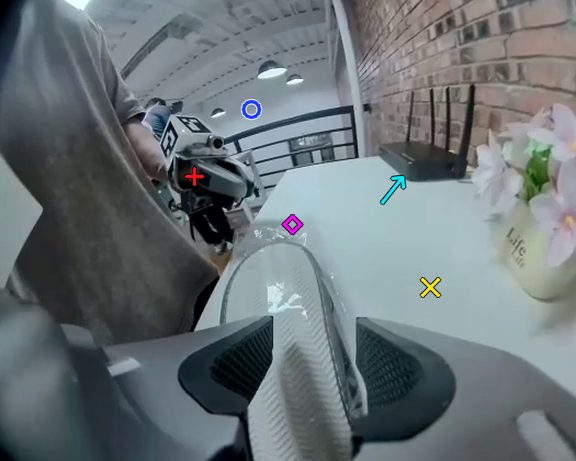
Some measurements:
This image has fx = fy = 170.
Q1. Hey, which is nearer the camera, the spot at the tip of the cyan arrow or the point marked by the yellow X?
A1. the point marked by the yellow X

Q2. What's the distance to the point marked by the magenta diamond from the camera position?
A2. about 30.7 cm

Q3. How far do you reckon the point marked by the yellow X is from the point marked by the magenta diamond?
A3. about 23.8 cm

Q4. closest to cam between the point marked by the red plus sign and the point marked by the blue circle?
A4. the point marked by the red plus sign

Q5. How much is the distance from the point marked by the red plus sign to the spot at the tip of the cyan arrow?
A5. about 43.4 cm

